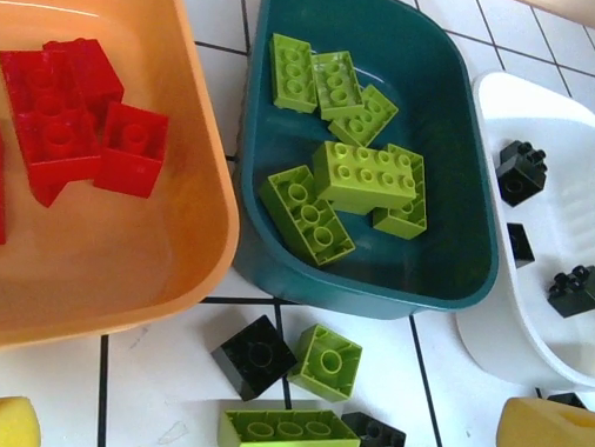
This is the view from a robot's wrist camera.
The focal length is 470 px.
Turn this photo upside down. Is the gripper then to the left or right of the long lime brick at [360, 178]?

Right.

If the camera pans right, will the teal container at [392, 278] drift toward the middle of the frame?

Yes.

